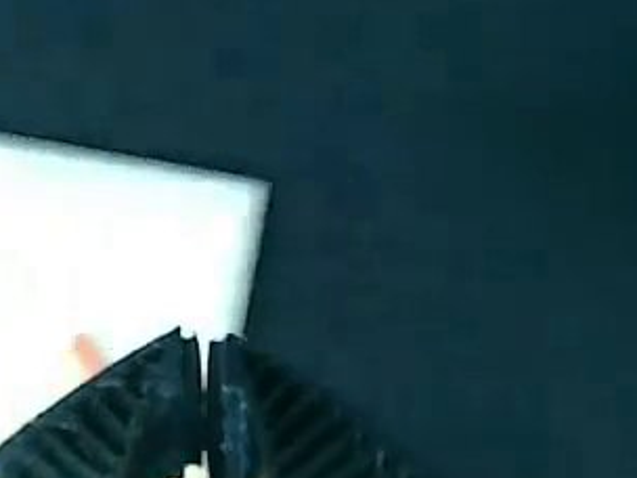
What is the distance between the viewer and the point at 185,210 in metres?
0.200

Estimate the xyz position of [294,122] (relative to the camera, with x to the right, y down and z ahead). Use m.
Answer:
(-0.005, -0.025, 0.201)

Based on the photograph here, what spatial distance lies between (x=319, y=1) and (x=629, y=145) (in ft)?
0.234

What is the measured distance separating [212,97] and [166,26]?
0.057 feet

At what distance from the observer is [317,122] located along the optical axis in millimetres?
201

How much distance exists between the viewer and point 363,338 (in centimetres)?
21.1

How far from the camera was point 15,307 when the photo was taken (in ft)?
0.680

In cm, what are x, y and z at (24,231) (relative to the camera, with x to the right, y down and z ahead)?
(-6.4, -0.2, 20.4)

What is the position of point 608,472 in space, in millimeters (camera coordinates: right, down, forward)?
(65, 52, 217)

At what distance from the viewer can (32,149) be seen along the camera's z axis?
198mm

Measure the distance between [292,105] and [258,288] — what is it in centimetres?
4.0

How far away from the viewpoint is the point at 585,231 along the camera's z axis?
20.6 cm

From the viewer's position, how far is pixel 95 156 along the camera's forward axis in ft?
0.663

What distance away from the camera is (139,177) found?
0.650 ft

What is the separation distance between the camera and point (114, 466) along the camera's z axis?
0.103 meters

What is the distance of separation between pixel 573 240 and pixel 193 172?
8.2 cm

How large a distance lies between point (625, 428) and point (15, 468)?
0.153 m

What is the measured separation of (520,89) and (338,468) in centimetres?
11.8
